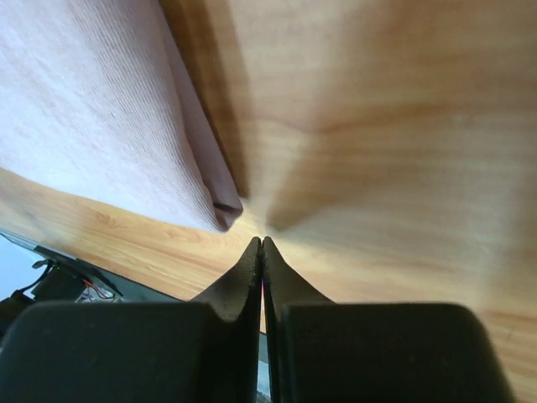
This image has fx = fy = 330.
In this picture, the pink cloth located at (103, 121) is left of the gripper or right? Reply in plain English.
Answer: Hmm, left.
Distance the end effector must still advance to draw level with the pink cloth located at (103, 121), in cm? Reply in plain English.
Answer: Something like 1.7 cm.
